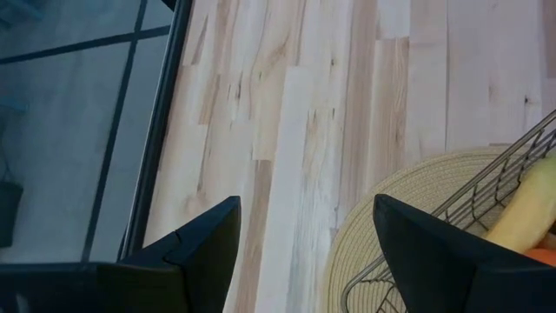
more remote of point column 42, row 225 and the round tan mat at column 354, row 245: point column 42, row 225
distance from camera to point column 37, row 153 (m): 2.299
point column 523, row 238 depth from viewpoint (m): 0.251
